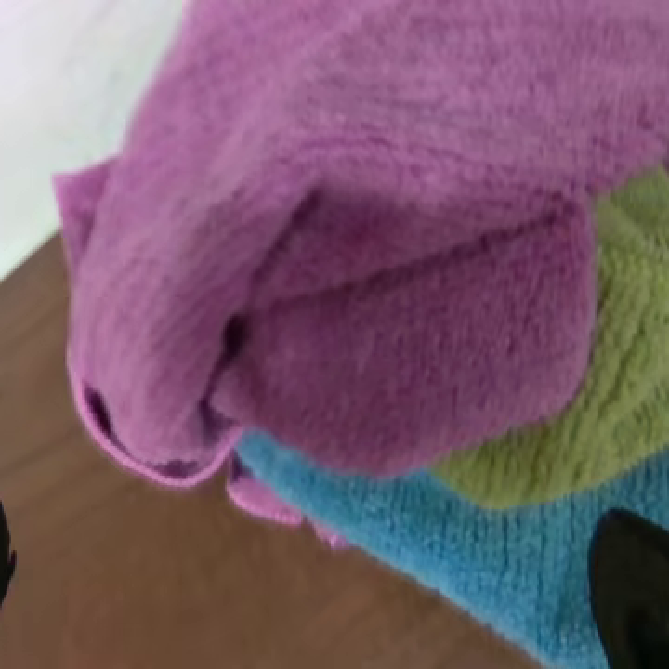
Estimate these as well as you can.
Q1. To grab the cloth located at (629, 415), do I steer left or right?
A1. right

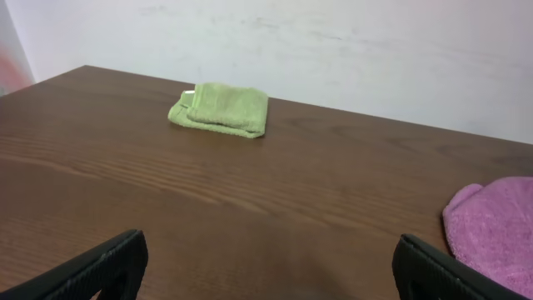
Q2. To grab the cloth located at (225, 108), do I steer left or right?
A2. left

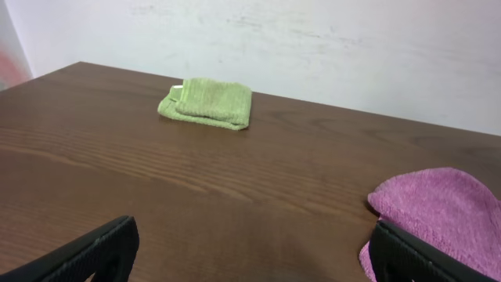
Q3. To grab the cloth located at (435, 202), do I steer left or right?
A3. right

